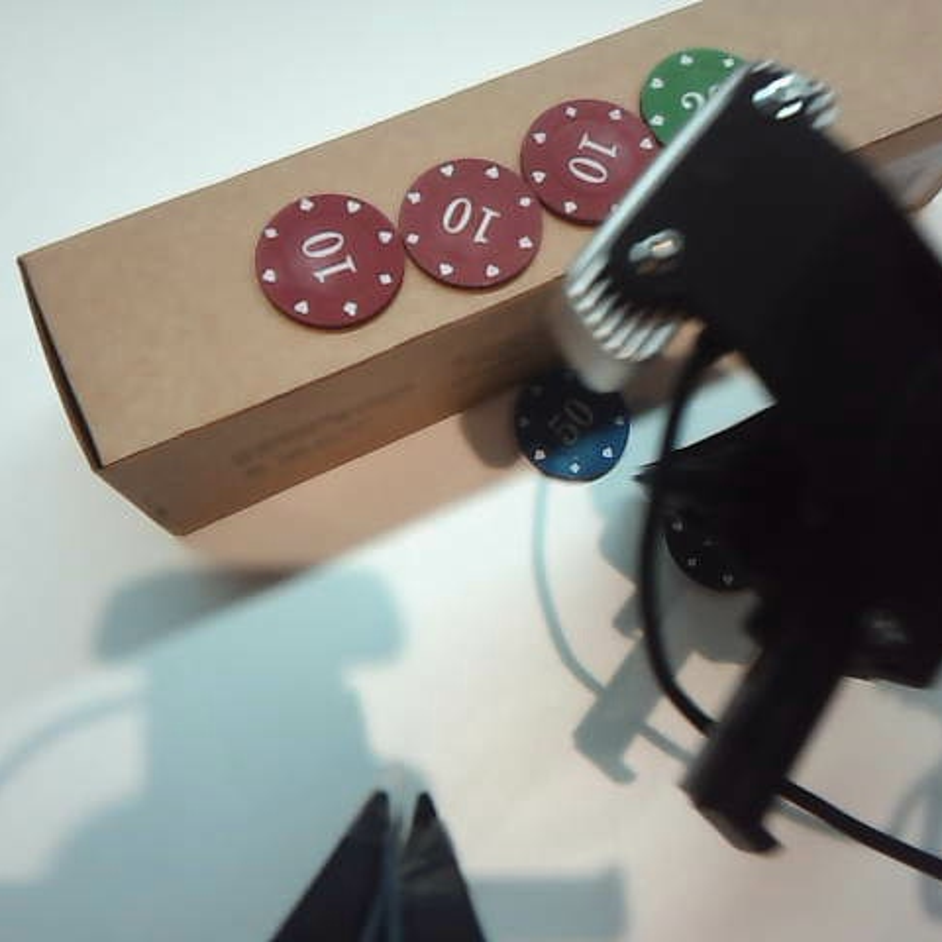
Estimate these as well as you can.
How far do I shift left or right to line up with the long brown cardboard box located at <212, 352>?
A) 6 centimetres left
B) 6 centimetres right
Answer: A
Tell me how much farther the gripper must advance to line up with the long brown cardboard box located at <212, 352>.
A) 70 centimetres
B) 32 centimetres
C) 15 centimetres
D) 152 centimetres
Answer: C
